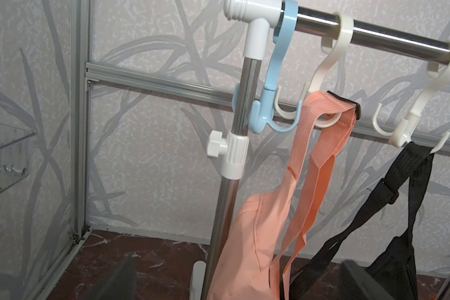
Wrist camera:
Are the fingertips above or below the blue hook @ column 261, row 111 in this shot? The fingertips appear below the blue hook @ column 261, row 111 in the shot.
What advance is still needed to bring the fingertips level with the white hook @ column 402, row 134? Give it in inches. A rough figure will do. It's 9 inches.
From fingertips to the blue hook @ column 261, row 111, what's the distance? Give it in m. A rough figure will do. About 0.20 meters from the blue hook @ column 261, row 111.
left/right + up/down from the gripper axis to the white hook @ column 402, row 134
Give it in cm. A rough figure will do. It's 21 centimeters right and 7 centimeters down.
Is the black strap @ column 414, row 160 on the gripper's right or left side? right
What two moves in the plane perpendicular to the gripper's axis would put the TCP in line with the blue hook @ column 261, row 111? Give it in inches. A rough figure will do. Move the gripper 1 inch right and 1 inch down.
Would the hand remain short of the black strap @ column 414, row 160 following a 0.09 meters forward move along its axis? Yes.
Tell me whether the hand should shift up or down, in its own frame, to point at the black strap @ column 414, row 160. Shift down.
